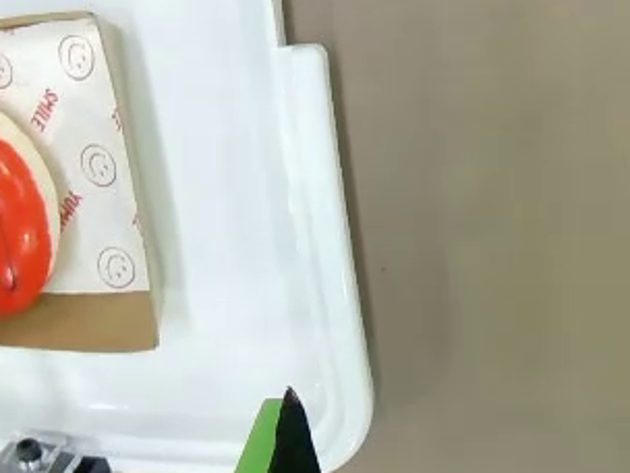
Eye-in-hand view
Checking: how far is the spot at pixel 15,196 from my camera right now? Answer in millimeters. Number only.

278

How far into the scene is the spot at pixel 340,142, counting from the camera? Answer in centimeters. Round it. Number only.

28

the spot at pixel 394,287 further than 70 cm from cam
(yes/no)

No.

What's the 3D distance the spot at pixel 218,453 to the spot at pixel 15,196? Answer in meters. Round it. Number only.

0.14

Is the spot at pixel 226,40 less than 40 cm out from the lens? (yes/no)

Yes.

